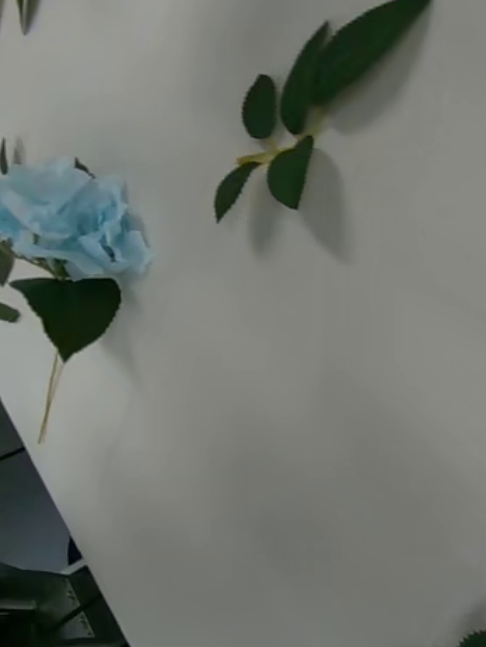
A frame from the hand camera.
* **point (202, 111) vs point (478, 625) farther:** point (202, 111)
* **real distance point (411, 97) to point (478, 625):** 9.9 inches
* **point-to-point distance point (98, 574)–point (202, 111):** 15.8 inches
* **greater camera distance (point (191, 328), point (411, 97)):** point (191, 328)
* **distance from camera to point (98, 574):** 19.3 inches
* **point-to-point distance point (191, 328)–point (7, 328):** 14.0 inches
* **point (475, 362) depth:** 9.5 inches
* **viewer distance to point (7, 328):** 26.0 inches
